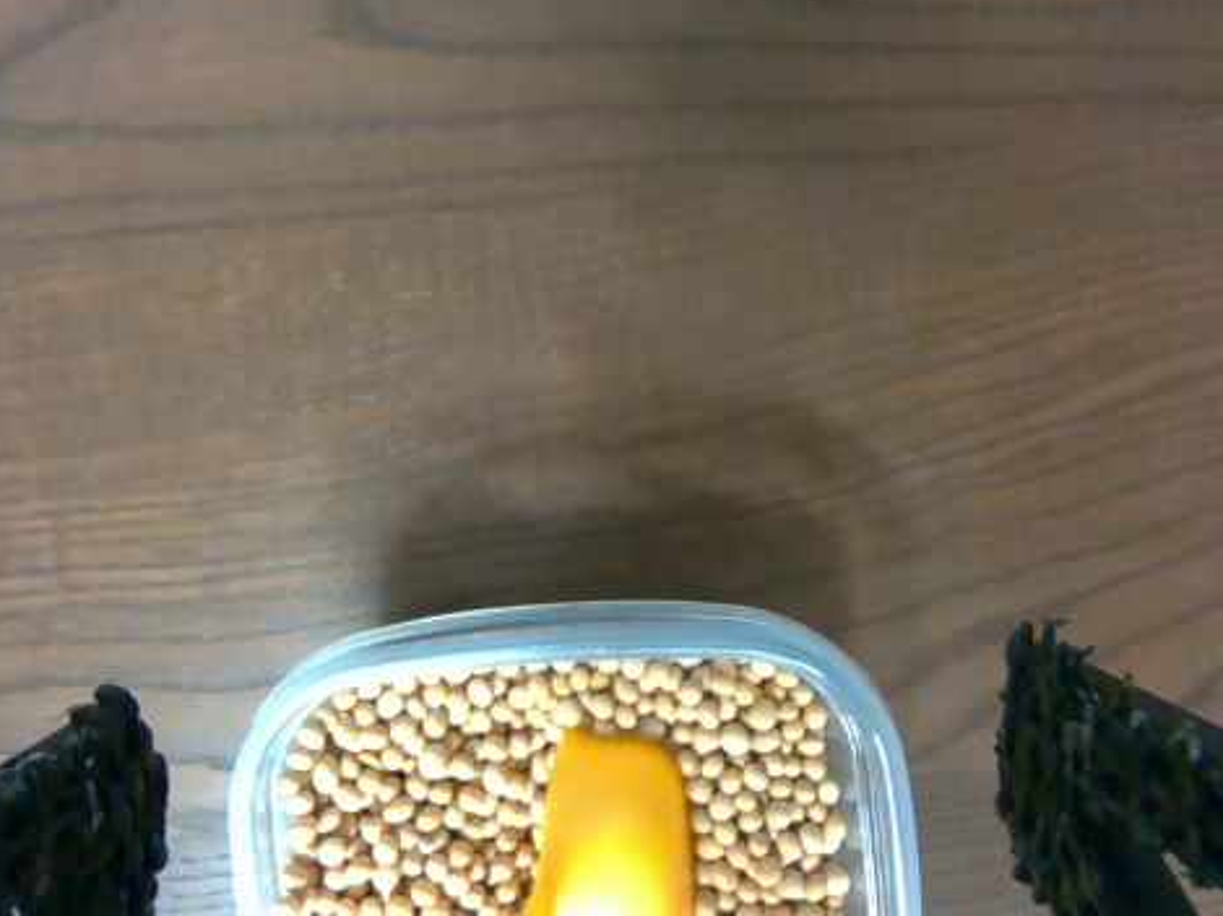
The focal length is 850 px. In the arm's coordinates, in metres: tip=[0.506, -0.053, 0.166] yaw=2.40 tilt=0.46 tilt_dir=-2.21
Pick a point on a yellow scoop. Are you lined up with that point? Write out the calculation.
Yellow scoop: pixel (618, 823)
Where the gripper would land: (572, 601)
Error right in the image ≈ 0.012 m
Error up in the image ≈ -0.049 m
Image right, in the arm's axes = (cos(yaw), sin(yaw)) = (cos(2.40), sin(2.40)) = (-0.737, 0.675)
Image up, in the arm's axes = (-sin(yaw), cos(yaw)) = (-0.675, -0.737)
Move = error right · image right + error up · image up = 0.012 · (-0.737, 0.675) + (-0.049) · (-0.675, -0.737) = (0.024, 0.044) m
Target = tip + move = (0.506, -0.053) + (0.024, 0.044) = (0.530, -0.009) m
Length of the move = √(0.024² + 0.044²) = 0.050 m
Lined up (within 0.02 m)? 0.050 ≥ 0.02, so no
